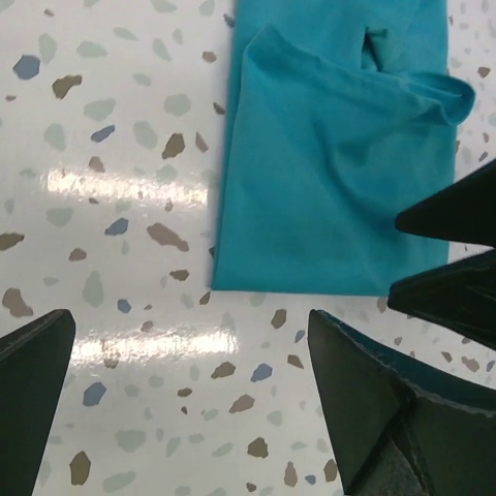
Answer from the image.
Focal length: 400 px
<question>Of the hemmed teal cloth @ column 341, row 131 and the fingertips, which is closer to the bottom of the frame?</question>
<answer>the fingertips</answer>
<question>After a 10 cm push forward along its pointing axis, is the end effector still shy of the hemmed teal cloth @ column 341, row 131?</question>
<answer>yes</answer>
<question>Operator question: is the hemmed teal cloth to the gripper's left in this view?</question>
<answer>no</answer>
